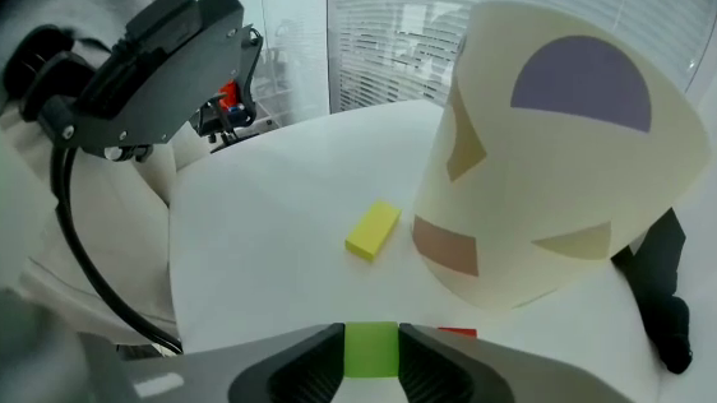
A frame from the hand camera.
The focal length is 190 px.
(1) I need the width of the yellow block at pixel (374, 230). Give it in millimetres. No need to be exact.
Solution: around 30 millimeters
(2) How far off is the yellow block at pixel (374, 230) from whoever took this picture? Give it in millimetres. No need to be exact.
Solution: around 175 millimeters
